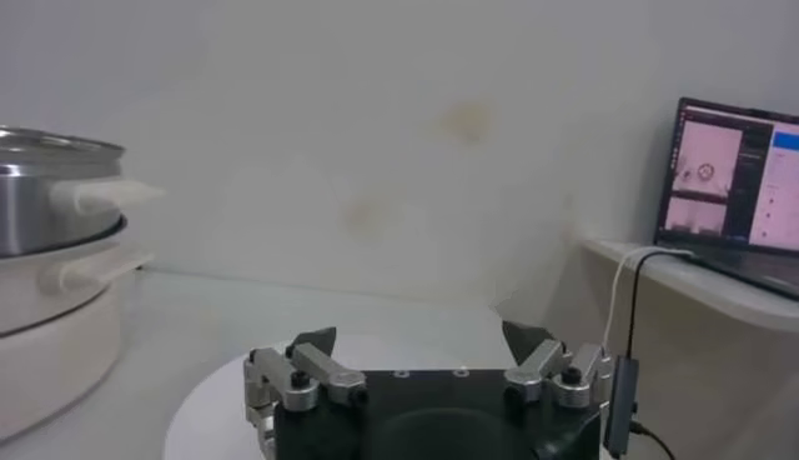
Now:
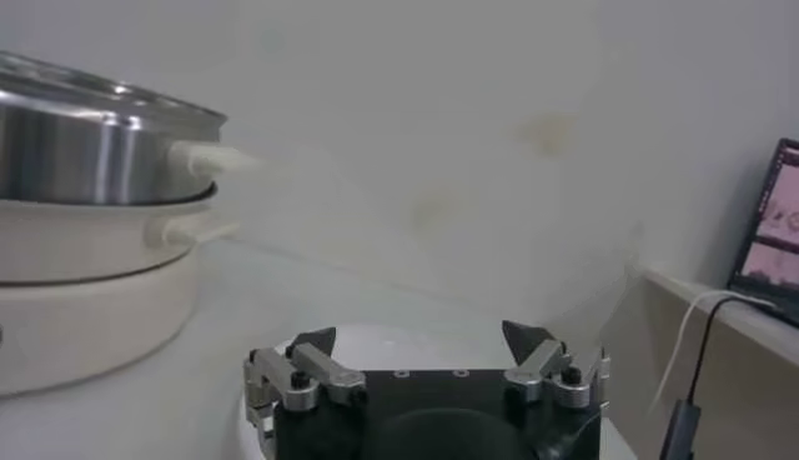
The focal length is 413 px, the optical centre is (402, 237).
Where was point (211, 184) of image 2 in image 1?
[119, 218]
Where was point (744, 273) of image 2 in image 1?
[667, 226]
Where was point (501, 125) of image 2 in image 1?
[421, 119]
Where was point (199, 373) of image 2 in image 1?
[130, 414]
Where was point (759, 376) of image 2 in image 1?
[696, 320]
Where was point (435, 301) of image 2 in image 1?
[383, 300]
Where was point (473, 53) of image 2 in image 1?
[383, 52]
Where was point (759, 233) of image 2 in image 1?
[675, 187]
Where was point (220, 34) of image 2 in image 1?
[122, 63]
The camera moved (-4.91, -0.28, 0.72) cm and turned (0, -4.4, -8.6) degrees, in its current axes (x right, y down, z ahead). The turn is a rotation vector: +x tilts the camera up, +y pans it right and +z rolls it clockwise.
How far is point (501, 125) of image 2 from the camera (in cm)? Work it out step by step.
Same point in image 1: (421, 119)
Lens distortion: small
With the camera's turn undone = (421, 119) rotated by (0, 4.4, 8.6) degrees = (470, 125)
Disparity in x = 470 - 501 = -31 px
Pixels from centre = 470 - 402 = 68 px
Depth = (focal length * move right - pixels from centre * move ahead) / disparity = (413 * (-4.91) - 68 * 0.72) / (-31) = (-2027.83 - 48.96) / (-31) = -2076.79 / (-31) = 67.0 cm
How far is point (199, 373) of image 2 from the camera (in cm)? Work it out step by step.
Same point in image 1: (130, 414)
Lens distortion: small
With the camera's turn undone = (130, 414) rotated by (0, 4.4, 8.6) degrees = (151, 367)
Disparity in x = 151 - 199 = -48 px
Pixels from centre = 151 - 402 = -251 px
Depth = (focal length * move right - pixels from centre * move ahead) / disparity = (413 * (-4.91) - (-251) * 0.72) / (-48) = (-2027.83 - (-180.72)) / (-48) = -1847.11 / (-48) = 38.5 cm
